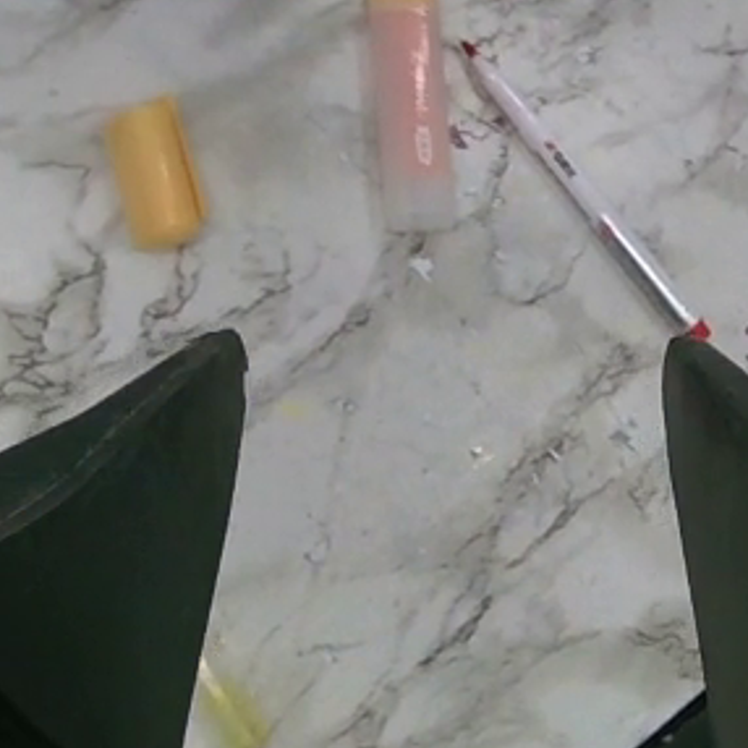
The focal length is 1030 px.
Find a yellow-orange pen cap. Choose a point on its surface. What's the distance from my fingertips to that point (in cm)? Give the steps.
Where the fingertips would meet: pixel (453, 360), depth ≈ 14.9 cm
Yellow-orange pen cap: pixel (158, 176), depth ≈ 29.6 cm
Forward = object depth - fingertip depth = 29.6 - 14.9 = 14.7 cm
Right of the fingertips ≈ -9.2 cm
Down from the fingertips ≈ -3.4 cm
Straight-line distance = √(forward² + right² + down²) = √(14.7² + (-9.2)² + (-3.4)²) = 17.7 cm
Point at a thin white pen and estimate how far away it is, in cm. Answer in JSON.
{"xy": [623, 244], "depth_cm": 36.1}
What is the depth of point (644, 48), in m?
0.39
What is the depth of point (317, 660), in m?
0.31
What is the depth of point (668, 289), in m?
0.36
